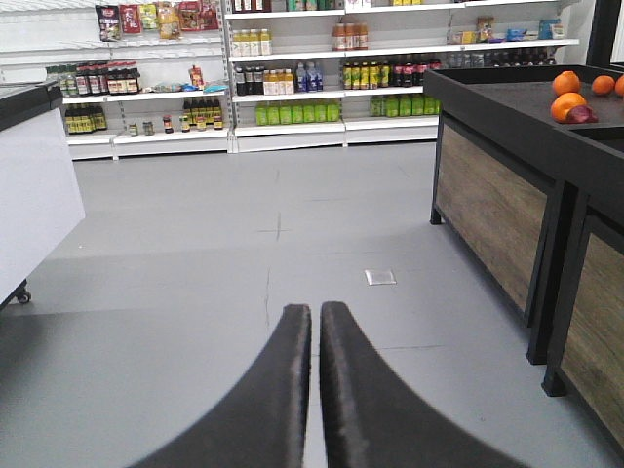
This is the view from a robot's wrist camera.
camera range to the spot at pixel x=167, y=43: 392 cm.
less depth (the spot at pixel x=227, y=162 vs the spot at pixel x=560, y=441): The spot at pixel x=560, y=441.
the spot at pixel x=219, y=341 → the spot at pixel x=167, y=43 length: 302 cm.
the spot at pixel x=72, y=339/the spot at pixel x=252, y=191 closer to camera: The spot at pixel x=72, y=339.
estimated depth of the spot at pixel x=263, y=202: 289 cm.
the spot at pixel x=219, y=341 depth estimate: 167 cm.
